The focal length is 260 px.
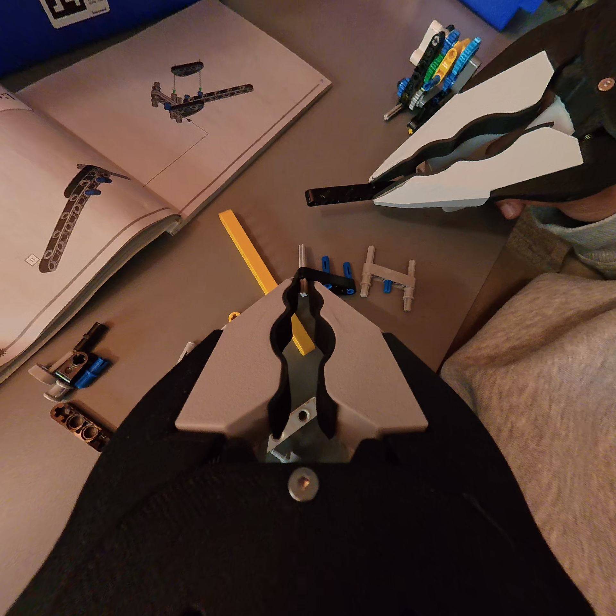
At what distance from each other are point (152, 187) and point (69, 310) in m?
0.085

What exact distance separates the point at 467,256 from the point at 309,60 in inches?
8.68

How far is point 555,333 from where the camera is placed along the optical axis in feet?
0.542

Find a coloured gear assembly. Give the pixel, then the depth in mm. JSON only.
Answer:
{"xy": [436, 70], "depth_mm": 200}

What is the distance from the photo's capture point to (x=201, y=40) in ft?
0.670

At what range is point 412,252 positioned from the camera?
19.5cm

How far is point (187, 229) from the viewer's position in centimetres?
16.0

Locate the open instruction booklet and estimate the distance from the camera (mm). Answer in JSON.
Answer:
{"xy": [116, 140], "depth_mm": 163}

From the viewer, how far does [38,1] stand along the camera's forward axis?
0.149 meters

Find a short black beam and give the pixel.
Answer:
(328,279)

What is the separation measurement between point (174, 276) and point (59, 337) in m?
0.061

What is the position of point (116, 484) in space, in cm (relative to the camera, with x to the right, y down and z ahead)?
(-3.9, 3.6, 5.3)

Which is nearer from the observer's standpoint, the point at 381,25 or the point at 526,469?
the point at 526,469

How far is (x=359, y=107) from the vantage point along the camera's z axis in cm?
22.8

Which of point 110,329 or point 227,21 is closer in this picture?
point 110,329

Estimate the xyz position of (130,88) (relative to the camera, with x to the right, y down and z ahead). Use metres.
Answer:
(-0.121, -0.149, 0.176)

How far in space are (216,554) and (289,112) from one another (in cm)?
25.1

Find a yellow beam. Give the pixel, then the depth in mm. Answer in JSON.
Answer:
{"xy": [248, 250], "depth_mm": 157}

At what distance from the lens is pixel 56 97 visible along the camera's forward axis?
161mm

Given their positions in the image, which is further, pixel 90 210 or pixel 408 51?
pixel 408 51

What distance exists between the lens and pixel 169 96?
0.596 feet
